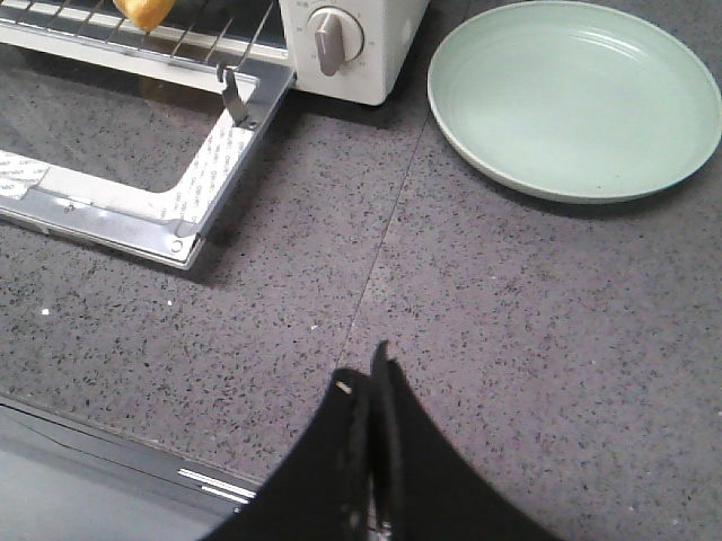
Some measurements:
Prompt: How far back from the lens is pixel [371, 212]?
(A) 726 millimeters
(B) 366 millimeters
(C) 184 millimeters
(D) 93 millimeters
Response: B

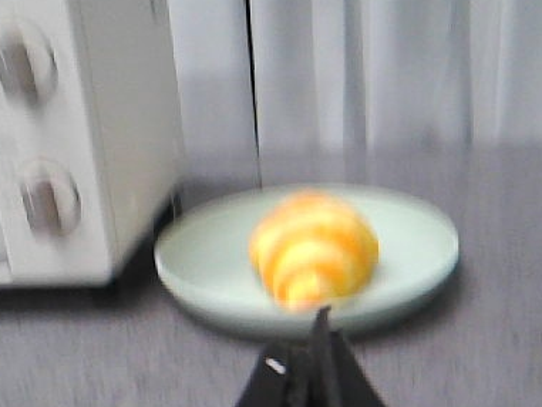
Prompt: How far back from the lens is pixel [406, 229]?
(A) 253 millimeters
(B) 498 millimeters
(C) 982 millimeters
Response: B

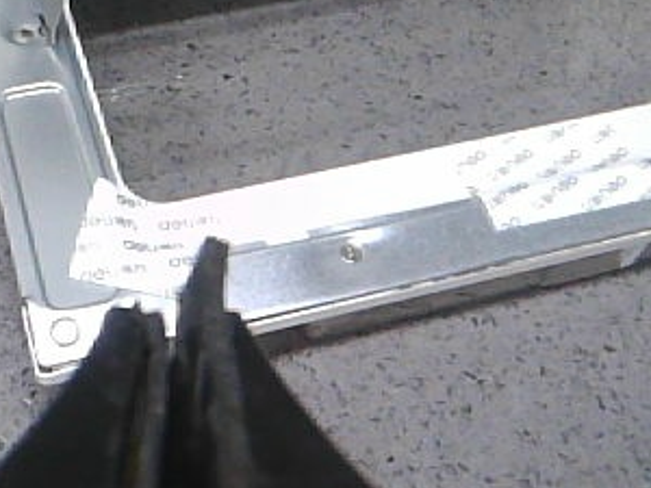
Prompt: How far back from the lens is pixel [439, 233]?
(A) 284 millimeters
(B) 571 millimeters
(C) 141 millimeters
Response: A

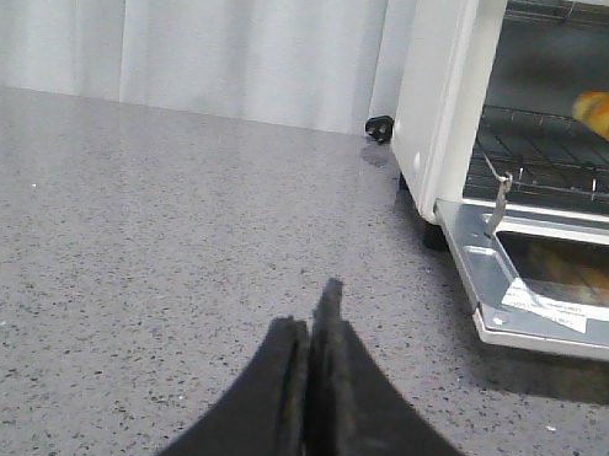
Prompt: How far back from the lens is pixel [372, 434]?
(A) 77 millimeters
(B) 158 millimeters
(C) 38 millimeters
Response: A

